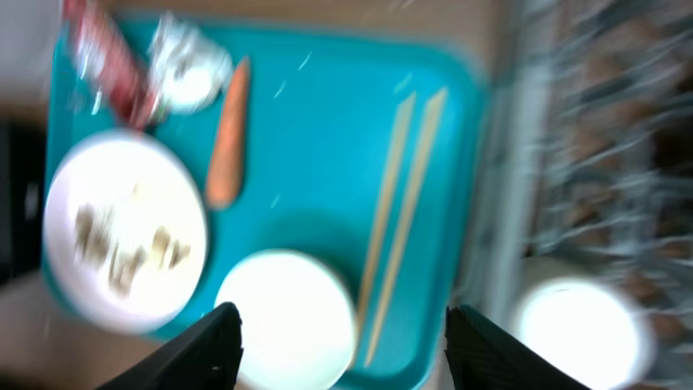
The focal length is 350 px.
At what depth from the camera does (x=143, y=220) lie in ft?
1.116

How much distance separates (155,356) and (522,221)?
180 mm

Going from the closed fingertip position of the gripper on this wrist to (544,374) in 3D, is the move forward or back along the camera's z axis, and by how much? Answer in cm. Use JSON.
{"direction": "back", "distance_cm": 3.6}

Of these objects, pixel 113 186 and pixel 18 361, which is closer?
pixel 113 186

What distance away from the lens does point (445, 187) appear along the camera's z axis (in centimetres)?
28.8

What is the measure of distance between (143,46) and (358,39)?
0.213m

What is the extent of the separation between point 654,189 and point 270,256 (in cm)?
28.4

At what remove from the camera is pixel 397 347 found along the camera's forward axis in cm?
30.6

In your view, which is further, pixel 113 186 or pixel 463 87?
pixel 113 186

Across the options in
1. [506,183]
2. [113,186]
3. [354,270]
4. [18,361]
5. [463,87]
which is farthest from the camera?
[18,361]

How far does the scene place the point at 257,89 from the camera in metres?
0.317

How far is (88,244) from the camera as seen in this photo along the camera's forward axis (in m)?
0.362

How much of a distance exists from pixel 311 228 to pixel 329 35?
165mm

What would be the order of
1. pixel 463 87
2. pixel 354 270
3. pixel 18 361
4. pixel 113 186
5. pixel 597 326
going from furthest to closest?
pixel 18 361, pixel 113 186, pixel 354 270, pixel 463 87, pixel 597 326

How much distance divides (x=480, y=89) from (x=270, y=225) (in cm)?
21.1

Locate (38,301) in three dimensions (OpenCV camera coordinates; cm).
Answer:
(-34.6, 12.3, 39.5)

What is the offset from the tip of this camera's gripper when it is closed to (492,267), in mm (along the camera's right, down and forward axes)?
(87, 8, 109)

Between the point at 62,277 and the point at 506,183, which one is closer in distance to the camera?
the point at 506,183

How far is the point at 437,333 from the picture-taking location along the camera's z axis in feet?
0.936

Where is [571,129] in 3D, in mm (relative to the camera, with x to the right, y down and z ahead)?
(167, -47, 256)

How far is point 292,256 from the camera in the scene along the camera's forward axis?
273 millimetres

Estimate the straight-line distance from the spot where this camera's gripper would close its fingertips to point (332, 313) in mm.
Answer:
185

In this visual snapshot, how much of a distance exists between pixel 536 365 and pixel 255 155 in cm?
29.3

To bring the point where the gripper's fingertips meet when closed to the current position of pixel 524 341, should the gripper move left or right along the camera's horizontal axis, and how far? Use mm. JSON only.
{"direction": "right", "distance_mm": 95}

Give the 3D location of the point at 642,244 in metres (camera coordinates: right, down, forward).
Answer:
(0.217, 0.037, 0.252)

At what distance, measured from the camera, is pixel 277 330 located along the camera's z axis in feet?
0.953

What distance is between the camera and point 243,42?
0.315 m
